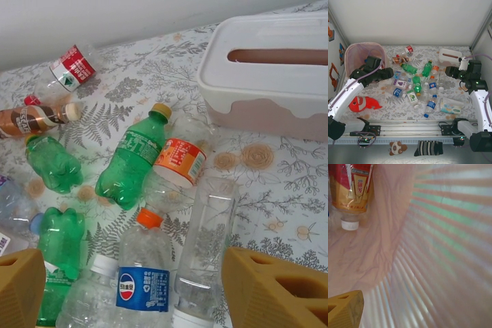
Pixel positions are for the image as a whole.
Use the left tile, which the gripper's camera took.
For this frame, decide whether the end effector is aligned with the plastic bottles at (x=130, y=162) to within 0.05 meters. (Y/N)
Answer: N
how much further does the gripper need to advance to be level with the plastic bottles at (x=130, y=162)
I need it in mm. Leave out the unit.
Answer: 254
